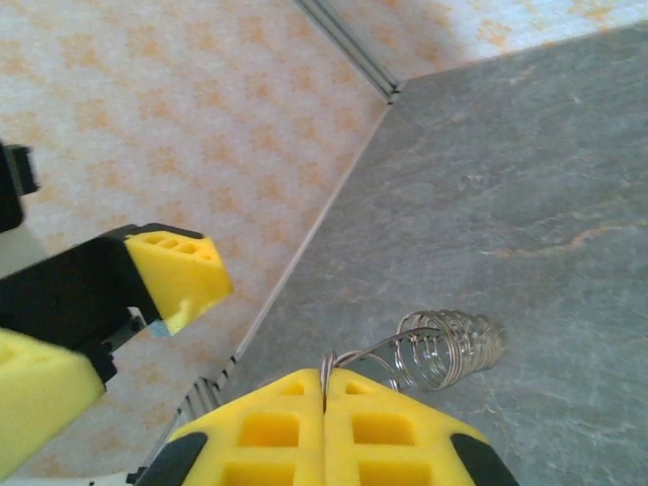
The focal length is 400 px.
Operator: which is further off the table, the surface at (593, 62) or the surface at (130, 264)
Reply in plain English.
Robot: It's the surface at (130, 264).
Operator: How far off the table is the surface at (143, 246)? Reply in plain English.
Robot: Its height is 32.5 centimetres.
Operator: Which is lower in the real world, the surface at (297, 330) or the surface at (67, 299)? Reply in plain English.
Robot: It's the surface at (297, 330).
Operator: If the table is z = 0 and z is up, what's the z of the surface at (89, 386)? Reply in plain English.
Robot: It's 33.0 centimetres up.
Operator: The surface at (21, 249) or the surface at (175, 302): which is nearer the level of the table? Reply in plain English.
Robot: The surface at (175, 302) is lower.
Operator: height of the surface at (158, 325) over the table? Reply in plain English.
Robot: It's 29.5 centimetres up.
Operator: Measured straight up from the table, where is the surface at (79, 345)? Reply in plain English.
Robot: It's 32.4 centimetres up.
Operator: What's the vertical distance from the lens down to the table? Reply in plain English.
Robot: The camera is at 36.2 centimetres.
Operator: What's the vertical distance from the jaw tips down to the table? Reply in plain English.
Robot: I'd estimate 29.7 centimetres.
